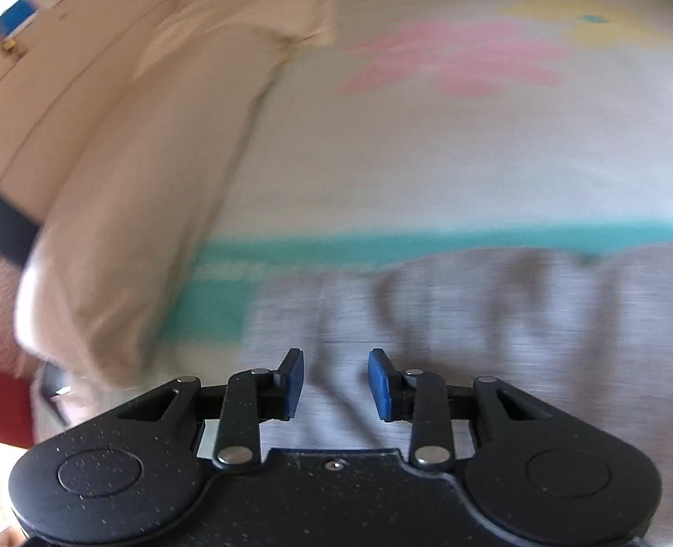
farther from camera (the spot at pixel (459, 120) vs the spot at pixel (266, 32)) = The spot at pixel (266, 32)
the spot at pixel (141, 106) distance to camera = 300 millimeters
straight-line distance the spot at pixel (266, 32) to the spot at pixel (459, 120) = 390 millimeters
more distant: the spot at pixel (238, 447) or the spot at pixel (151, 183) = The spot at pixel (151, 183)
